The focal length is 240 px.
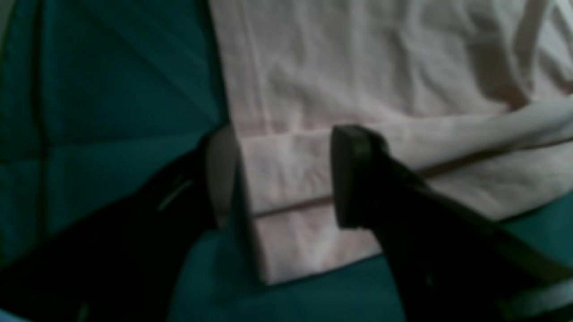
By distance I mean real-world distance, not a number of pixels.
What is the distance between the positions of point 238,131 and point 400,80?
136 millimetres

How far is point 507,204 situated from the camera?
0.20m

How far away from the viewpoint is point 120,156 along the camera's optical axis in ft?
0.50

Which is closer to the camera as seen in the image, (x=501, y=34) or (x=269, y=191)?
(x=269, y=191)

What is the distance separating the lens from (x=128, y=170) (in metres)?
0.15

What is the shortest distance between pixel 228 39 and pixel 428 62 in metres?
0.17

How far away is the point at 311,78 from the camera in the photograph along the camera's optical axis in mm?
182

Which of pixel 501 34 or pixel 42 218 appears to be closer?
pixel 42 218

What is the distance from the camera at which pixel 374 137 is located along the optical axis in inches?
3.34

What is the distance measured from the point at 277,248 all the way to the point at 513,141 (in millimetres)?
218

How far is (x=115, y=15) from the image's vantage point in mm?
162

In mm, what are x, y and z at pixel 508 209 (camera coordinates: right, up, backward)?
(177, -38, -195)

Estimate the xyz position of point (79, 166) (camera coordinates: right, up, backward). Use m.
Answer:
(-0.129, -0.002, -0.147)

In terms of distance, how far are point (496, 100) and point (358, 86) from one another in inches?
5.22

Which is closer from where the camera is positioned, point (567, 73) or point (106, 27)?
point (106, 27)

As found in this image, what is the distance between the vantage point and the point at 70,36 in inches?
6.08

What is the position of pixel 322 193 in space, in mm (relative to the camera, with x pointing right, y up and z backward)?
(22, -21, -170)

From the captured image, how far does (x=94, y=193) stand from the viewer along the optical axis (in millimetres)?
147

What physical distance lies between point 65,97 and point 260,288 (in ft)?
0.57

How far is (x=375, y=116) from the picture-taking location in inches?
7.42
